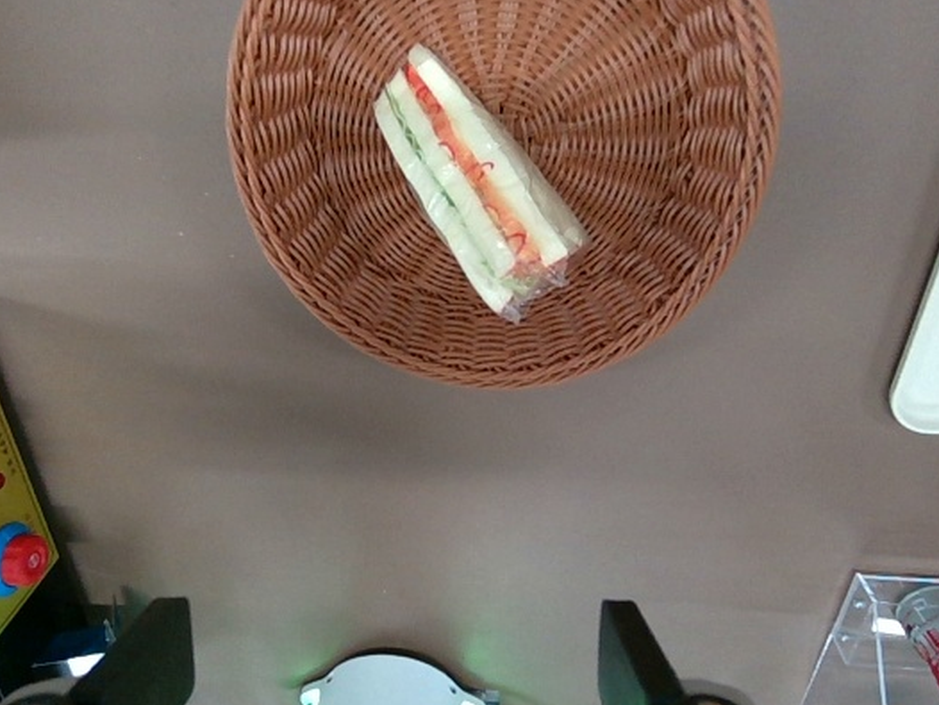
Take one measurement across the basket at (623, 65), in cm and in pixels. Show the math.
Real span: about 29.0 cm
Edges: (234, 168), (770, 168)
Apparent span = 770 - 234 = 536 px
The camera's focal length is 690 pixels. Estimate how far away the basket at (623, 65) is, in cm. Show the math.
Distance = focal length * real span / apparent span = 690 * 29.0 / 536 = 37.3 cm
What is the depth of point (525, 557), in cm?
59.7
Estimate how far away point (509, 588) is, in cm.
61.8
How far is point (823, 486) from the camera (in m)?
0.531
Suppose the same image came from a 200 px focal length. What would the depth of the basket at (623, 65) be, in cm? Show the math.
Distance = focal length * real span / apparent span = 200 * 29.0 / 536 = 10.8 cm
